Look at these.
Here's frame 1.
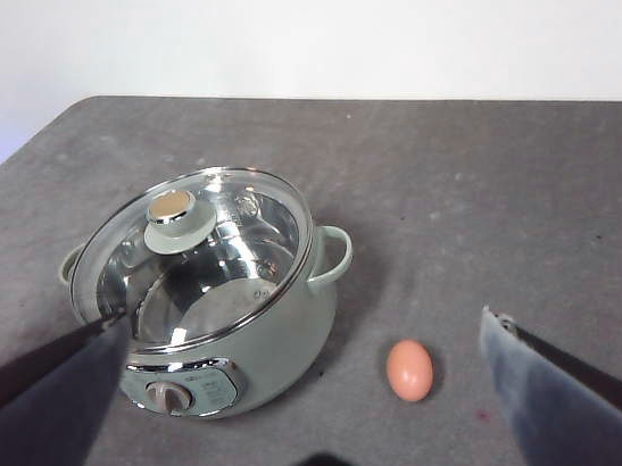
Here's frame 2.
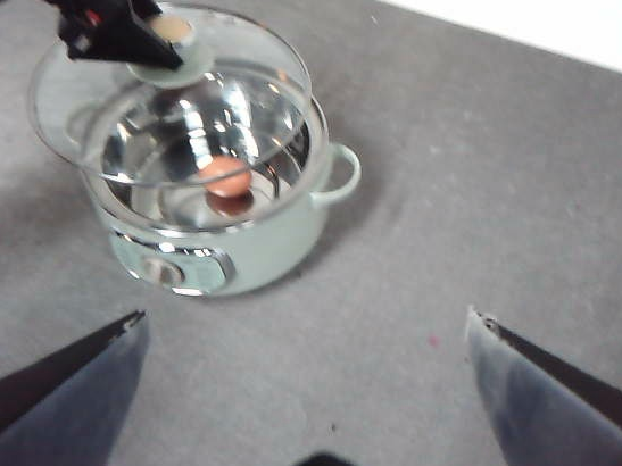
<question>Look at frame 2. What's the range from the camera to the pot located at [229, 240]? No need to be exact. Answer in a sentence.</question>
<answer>That's 17 in.</answer>
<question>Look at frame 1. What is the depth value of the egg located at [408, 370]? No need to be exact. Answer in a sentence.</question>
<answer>I'd say 18 in.</answer>
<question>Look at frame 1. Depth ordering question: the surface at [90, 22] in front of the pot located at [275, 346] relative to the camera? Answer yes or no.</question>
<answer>no</answer>
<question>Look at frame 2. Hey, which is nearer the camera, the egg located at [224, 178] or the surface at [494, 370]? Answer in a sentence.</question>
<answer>The surface at [494, 370] sits closer.</answer>
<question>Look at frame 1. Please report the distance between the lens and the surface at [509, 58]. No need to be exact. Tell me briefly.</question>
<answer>About 29 in.</answer>
